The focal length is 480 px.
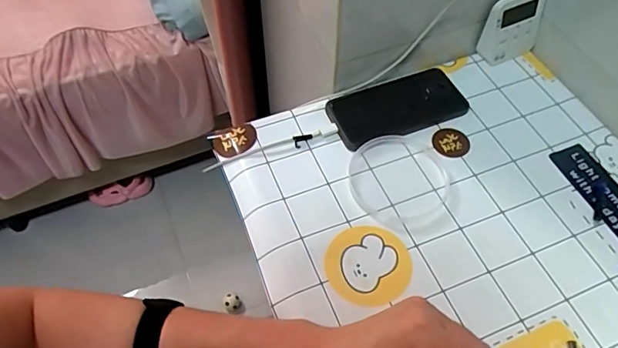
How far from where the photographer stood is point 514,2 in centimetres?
55.7

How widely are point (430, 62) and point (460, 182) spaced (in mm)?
177

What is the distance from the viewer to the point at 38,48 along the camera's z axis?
986 millimetres

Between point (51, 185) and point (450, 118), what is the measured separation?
3.112 ft

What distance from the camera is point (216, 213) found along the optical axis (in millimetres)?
1469

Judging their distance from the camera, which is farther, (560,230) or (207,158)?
(207,158)

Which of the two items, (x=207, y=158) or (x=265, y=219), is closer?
(x=265, y=219)

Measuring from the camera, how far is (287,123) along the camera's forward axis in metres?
0.535

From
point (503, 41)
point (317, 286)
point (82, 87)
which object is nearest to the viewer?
point (317, 286)

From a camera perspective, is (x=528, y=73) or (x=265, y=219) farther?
(x=528, y=73)

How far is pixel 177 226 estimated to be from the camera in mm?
1443

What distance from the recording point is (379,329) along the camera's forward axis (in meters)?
0.337

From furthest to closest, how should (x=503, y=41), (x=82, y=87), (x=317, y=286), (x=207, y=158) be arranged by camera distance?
(x=207, y=158), (x=82, y=87), (x=503, y=41), (x=317, y=286)

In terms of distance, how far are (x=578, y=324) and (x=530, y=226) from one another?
97 millimetres

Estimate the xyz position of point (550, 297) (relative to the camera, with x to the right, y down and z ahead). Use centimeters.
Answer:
(21.5, 11.0, 42.6)

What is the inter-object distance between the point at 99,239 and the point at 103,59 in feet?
2.082

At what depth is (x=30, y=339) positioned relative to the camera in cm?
34.8

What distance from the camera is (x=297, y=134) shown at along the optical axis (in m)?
0.518

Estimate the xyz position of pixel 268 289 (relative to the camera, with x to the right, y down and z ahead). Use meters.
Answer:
(-0.037, 0.105, 0.436)

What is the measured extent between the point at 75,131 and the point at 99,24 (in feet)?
0.762

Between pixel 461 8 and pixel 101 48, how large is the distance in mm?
726

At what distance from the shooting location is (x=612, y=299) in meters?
0.427

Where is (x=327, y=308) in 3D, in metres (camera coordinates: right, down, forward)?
(0.016, 0.118, 0.421)
